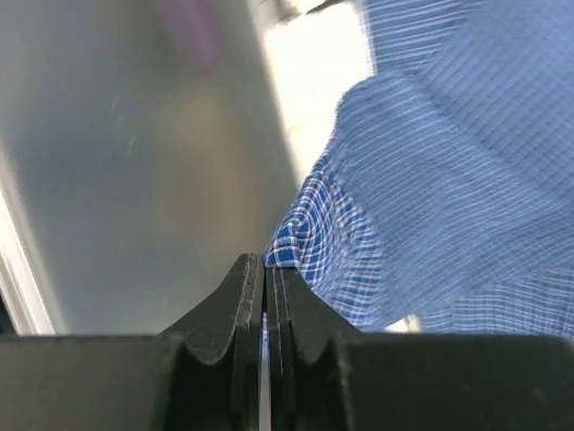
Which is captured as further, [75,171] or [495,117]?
[75,171]

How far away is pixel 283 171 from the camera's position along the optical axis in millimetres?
407

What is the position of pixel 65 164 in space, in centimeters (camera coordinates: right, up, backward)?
(-26.9, 6.1, -50.5)

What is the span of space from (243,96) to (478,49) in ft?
0.656

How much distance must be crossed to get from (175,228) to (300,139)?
17.7cm

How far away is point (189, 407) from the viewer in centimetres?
3.2

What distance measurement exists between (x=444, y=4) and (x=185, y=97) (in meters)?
0.245

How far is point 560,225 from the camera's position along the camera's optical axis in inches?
12.66

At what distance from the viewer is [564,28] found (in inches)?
11.22

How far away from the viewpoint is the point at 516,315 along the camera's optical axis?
348 millimetres

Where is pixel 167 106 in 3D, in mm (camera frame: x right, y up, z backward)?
(-122, 111, -431)

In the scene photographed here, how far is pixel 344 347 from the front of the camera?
0.033 metres

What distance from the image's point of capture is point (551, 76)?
29.5cm

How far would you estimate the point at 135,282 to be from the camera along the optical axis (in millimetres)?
516

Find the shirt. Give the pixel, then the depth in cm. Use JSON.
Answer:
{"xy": [444, 161], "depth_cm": 31.8}

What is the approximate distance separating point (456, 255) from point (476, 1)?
0.183 meters

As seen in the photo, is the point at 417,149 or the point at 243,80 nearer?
the point at 417,149
